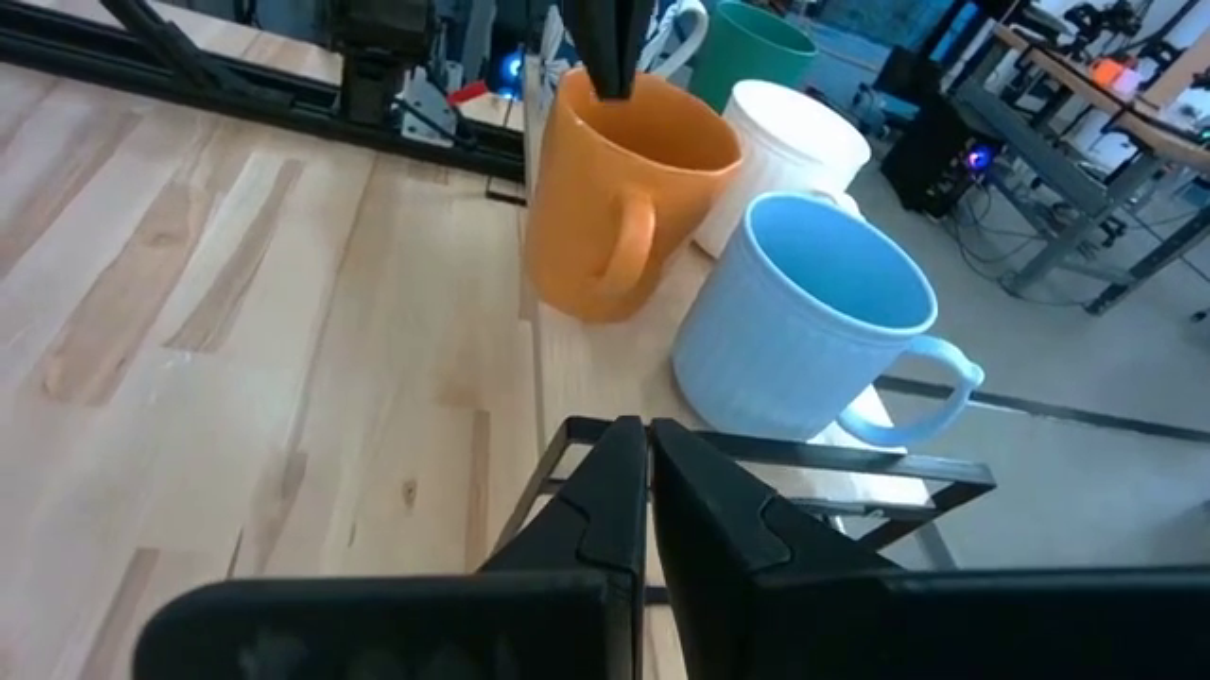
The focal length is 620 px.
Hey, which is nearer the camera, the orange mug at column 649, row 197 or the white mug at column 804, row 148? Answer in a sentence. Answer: Looking at the orange mug at column 649, row 197 and the white mug at column 804, row 148, what sits nearer the lens is the orange mug.
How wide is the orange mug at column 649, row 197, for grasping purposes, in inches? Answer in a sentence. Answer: In reality, the orange mug at column 649, row 197 is 2.9 inches wide.
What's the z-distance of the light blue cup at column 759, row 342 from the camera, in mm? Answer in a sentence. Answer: Relative to the camera, the light blue cup at column 759, row 342 sits at a depth of 241 millimeters.
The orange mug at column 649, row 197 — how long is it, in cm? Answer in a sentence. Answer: Measured end to end, the orange mug at column 649, row 197 is approximately 12.0 centimeters.
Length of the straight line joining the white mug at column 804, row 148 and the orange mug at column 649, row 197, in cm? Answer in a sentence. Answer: The white mug at column 804, row 148 and the orange mug at column 649, row 197 sit about 12.1 centimeters from each other.
